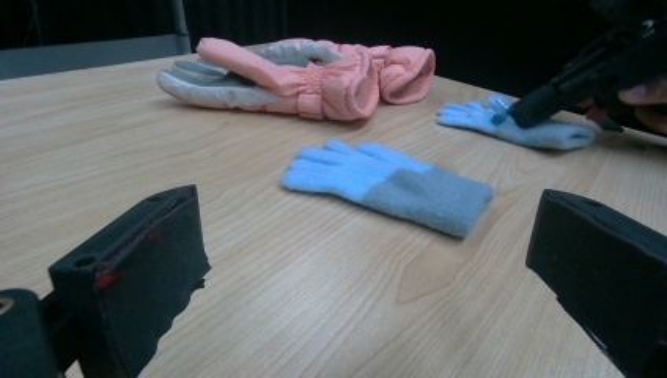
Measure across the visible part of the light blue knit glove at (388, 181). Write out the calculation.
Physical span ~ 13.3 cm
Opposite edges: (296, 156), (484, 208)
Apparent span = sqrt((484 - 296)**2 + (208 - 156)**2) = 195 px
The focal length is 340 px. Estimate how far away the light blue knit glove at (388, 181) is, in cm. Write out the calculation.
Depth = focal length * physical span / apparent span = 340 * 13.3 / 195 = 23.2 cm
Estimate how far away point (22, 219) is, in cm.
18.9
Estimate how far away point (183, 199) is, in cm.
8.1
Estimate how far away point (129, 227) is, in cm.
6.8
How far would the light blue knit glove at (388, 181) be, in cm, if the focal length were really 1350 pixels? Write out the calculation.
Depth = focal length * physical span / apparent span = 1350 * 13.3 / 195 = 92.1 cm
